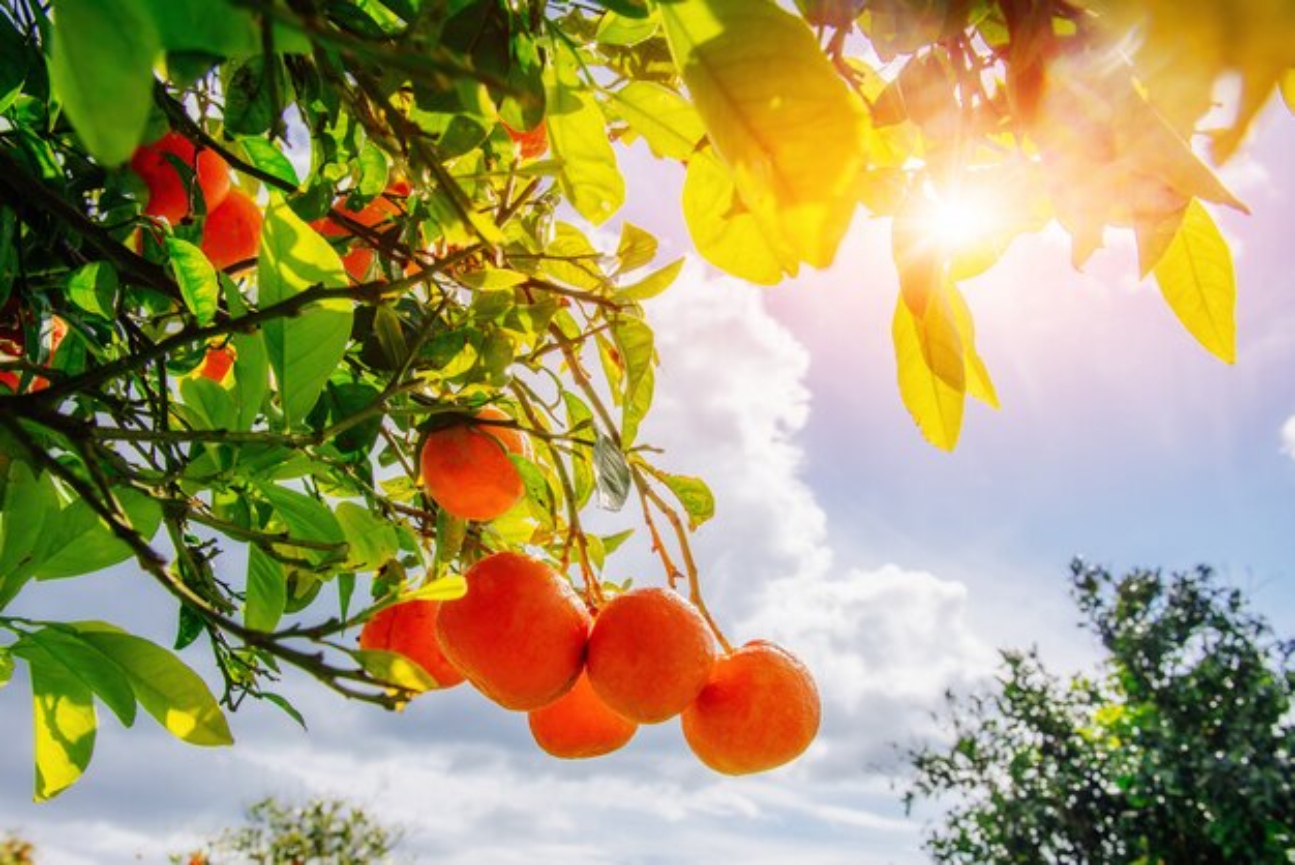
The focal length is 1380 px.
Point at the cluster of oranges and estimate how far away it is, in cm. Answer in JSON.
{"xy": [588, 638], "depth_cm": 64.2}
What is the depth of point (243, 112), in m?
0.59
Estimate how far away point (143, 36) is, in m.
0.34
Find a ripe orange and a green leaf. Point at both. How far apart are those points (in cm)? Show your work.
Ripe orange: at (516, 632), depth: about 61.1 cm
Green leaf: at (309, 327), depth: about 54.8 cm
Gap in the image plane: about 15.0 cm
Depth gap = 61.1 - 54.8 = 6.3 cm
Total distance = sqrt(gap in the image plane^2 + depth gap^2) = sqrt(15.0^2 + 6.3^2) = 16.3 cm
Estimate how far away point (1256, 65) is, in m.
0.28
